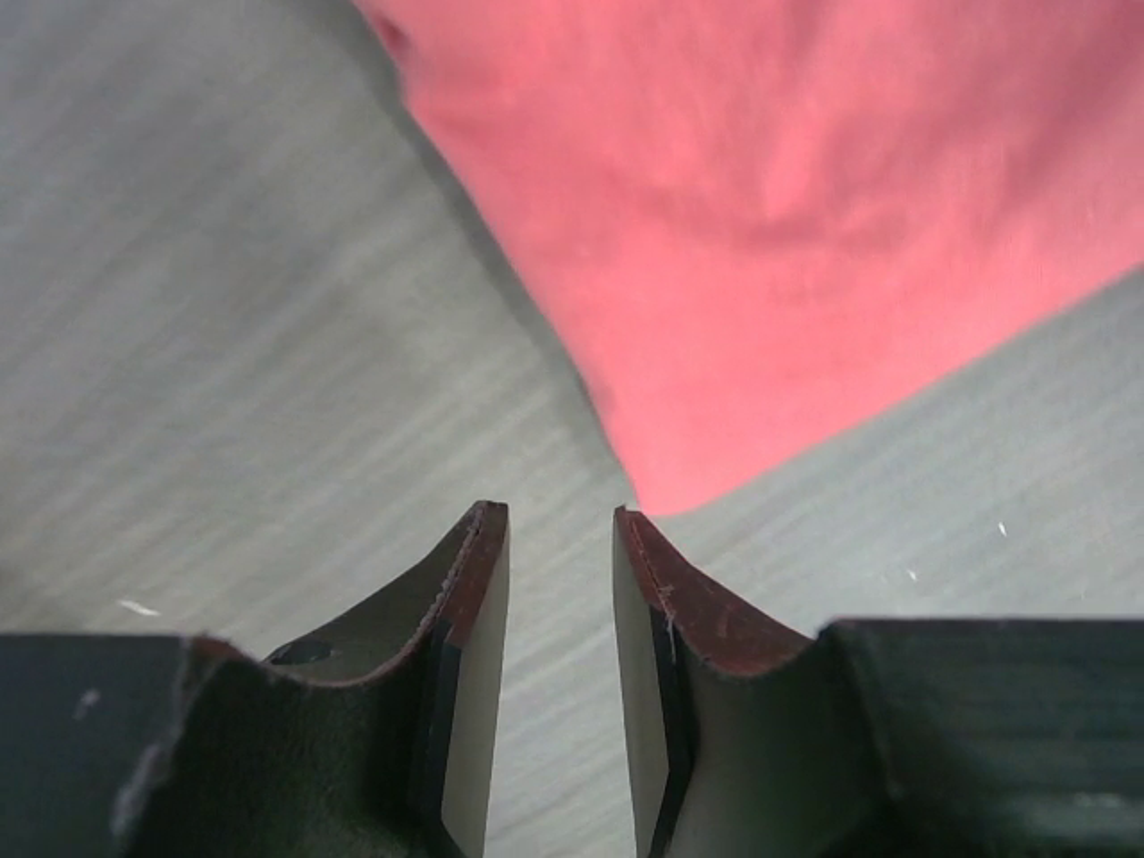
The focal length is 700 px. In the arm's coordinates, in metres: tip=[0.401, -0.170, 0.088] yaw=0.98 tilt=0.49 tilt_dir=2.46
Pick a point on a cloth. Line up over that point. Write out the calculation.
Cloth: pixel (773, 213)
Going straight down, the gripper lands at: (549, 398)
Error right in the picture: about 0.055 m
Error up in the picture: about 0.058 m
Picture right, in the arm's axes = (cos(yaw), sin(yaw)) = (cos(0.98), sin(0.98)) = (0.557, 0.830)
Picture up, in the arm's axes = (-sin(yaw), cos(yaw)) = (-0.830, 0.557)
Move = error right * picture right + error up * picture up = 0.055 * (0.557, 0.830) + 0.058 * (-0.830, 0.557) = (-0.018, 0.078) m
Target = tip + move = (0.401, -0.170) + (-0.018, 0.078) = (0.383, -0.092) m
Distance to move = sqrt((-0.018)^2 + 0.078^2) = 0.080 m
Lined up to begin with (within 0.02 m)? 0.080 >= 0.02, so no
